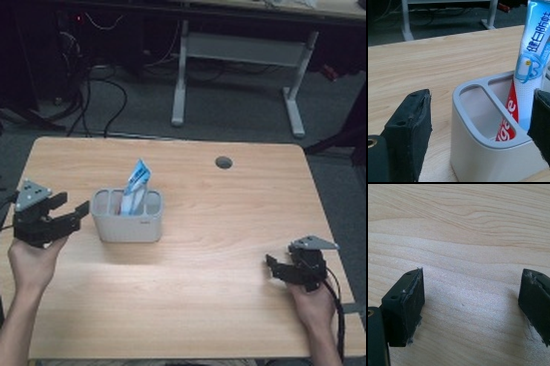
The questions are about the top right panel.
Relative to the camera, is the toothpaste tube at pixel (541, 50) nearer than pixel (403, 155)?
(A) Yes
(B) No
(B) No
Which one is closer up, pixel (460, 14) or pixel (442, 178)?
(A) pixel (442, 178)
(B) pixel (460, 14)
(A) pixel (442, 178)
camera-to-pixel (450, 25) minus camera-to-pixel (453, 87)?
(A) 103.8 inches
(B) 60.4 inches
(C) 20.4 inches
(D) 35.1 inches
(B) 60.4 inches
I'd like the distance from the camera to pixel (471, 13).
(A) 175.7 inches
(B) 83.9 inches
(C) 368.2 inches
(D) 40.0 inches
(B) 83.9 inches
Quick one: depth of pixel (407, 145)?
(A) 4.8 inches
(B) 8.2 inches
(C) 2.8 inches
(C) 2.8 inches
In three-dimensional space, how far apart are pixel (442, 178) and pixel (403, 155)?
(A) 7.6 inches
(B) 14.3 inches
(A) 7.6 inches
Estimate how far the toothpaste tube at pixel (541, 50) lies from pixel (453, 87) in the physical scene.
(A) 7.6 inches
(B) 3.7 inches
(A) 7.6 inches
